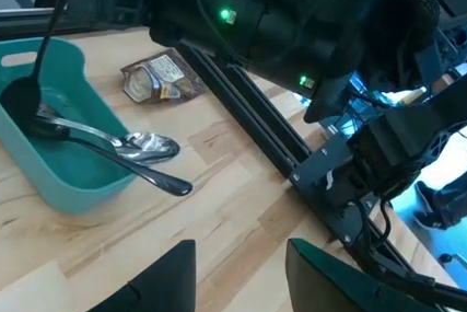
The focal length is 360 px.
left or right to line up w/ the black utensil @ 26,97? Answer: left
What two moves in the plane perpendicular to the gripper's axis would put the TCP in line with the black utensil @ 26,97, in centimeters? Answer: left by 17.7 centimeters, up by 2.9 centimeters
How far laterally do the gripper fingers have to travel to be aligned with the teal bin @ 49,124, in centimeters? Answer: left by 15.8 centimeters
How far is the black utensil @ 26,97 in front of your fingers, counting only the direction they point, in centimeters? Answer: 22.5 centimeters
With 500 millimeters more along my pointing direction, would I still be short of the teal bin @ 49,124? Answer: no
